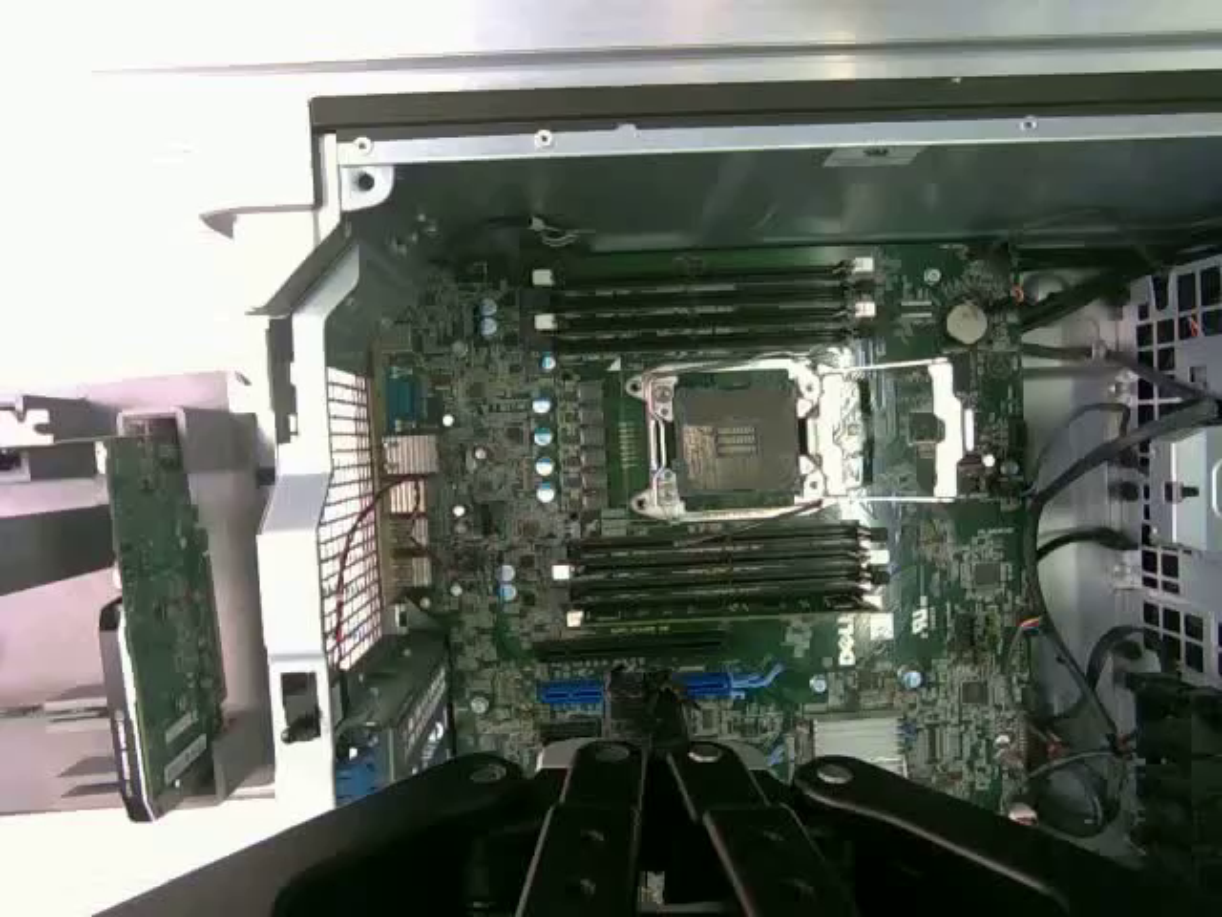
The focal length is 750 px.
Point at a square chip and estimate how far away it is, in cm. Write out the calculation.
Location: (736, 419)
Endpoints: (676, 436), (799, 436)
Apparent size = 799 − 676 = 123 px
Actual size ≈ 5.9 cm
Depth = focal length × actual size / apparent size = 750 × 5.9 / 123 = 36.0 cm
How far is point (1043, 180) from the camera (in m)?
0.26
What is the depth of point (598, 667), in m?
0.36
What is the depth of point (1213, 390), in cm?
32.8
